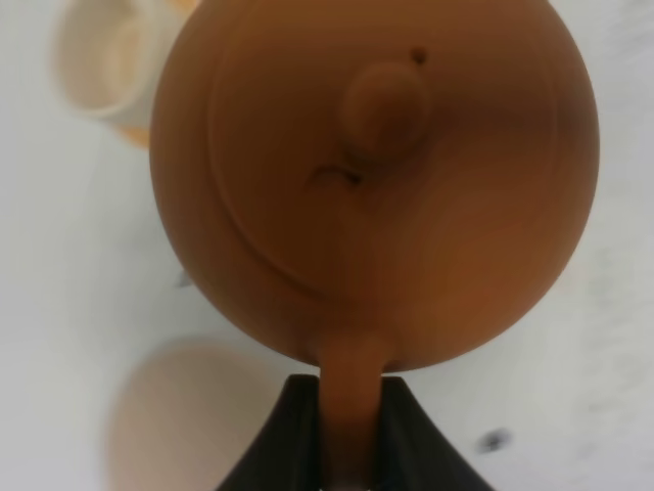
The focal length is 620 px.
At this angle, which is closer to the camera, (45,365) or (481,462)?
(481,462)

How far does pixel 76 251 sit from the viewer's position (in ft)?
1.187

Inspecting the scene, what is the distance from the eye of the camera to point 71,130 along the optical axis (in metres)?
0.357

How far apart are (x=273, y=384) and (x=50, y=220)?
0.181 meters

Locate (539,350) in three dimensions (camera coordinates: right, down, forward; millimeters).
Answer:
(82, 41, 238)

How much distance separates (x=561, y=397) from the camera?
0.236 metres

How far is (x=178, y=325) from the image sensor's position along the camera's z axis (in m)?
0.326

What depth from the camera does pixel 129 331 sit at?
344 mm

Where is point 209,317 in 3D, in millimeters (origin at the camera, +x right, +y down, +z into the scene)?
(-58, 38, 314)

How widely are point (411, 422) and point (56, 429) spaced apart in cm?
34.6

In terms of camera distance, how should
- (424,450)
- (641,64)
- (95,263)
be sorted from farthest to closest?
1. (95,263)
2. (641,64)
3. (424,450)

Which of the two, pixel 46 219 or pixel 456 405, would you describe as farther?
pixel 46 219

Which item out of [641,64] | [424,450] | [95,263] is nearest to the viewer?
[424,450]

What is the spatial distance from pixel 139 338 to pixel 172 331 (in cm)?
2.5

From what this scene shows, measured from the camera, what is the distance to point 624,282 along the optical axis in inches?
8.70

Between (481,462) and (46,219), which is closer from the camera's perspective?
(481,462)

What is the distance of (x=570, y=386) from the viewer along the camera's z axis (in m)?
0.234

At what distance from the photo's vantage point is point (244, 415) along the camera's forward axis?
0.293 m

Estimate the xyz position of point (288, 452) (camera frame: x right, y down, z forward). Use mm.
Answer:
(-5, 27, 79)

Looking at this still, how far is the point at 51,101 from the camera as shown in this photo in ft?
1.192

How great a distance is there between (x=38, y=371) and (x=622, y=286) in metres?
0.328

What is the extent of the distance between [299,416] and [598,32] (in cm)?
18.9

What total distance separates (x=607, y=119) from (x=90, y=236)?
0.271 meters
